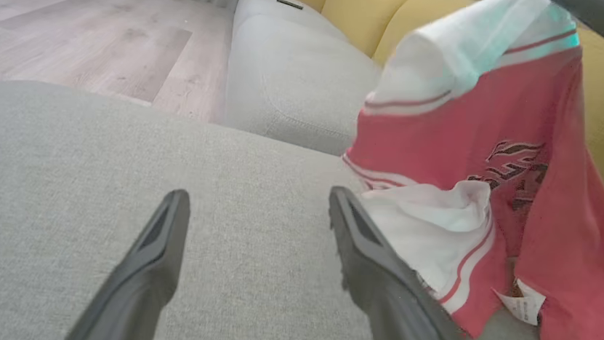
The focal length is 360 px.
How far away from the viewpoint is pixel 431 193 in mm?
314

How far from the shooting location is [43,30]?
136.4 centimetres

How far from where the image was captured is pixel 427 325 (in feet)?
0.214

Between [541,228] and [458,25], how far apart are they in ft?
0.586

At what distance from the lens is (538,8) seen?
0.783 ft

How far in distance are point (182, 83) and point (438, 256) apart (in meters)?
1.361

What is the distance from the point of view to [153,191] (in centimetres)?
27.5

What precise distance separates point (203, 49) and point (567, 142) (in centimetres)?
194.2

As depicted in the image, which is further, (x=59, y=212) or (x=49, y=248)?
(x=59, y=212)

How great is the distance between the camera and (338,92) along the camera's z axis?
2.612ft

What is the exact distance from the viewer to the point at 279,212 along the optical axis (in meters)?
0.313

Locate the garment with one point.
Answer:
(525, 226)

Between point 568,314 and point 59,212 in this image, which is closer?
point 59,212

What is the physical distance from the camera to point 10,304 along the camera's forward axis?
0.166m

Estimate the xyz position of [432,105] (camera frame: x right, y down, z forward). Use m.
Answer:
(0.087, -0.043, 0.251)

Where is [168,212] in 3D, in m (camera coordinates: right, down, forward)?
(-0.035, 0.011, 0.090)

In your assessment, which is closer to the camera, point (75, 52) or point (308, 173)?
point (308, 173)

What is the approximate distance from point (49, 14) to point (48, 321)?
196.0 centimetres
